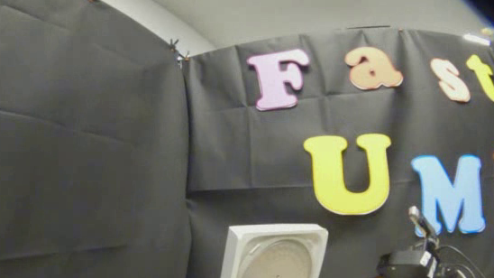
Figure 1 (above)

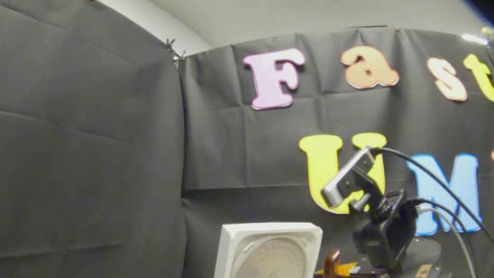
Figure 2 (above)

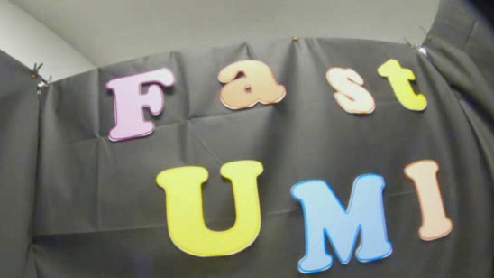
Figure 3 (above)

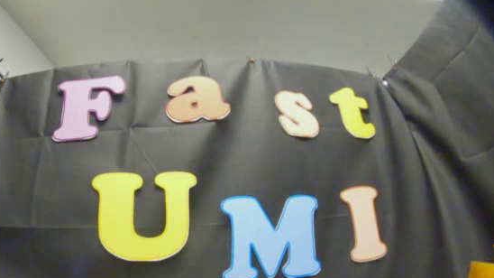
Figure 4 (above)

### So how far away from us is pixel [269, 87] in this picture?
1.24m

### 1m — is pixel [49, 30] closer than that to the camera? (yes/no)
no

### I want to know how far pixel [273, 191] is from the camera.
0.98m

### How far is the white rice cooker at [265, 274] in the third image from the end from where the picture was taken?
0.54m

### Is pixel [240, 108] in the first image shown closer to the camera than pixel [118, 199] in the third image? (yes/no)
no

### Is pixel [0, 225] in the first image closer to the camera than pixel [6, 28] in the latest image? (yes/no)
yes

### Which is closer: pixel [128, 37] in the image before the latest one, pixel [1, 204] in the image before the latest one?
pixel [1, 204] in the image before the latest one

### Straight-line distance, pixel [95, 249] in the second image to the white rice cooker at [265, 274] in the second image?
0.53m

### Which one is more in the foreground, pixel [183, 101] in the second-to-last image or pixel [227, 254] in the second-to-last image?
pixel [227, 254] in the second-to-last image

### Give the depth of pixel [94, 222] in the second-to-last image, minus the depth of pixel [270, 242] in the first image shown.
0.32m

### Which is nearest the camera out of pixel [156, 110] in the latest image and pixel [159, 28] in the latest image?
pixel [156, 110] in the latest image

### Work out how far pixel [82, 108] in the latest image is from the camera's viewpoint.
1.02m

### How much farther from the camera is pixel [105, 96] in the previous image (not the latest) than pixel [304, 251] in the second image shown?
0.54m

